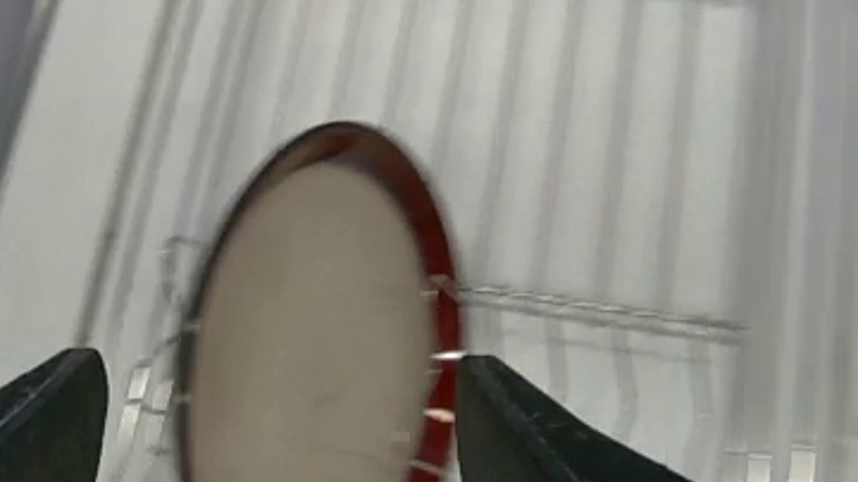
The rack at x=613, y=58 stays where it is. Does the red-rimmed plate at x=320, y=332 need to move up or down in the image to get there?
Up.
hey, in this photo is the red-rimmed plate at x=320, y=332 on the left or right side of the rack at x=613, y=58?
Left.
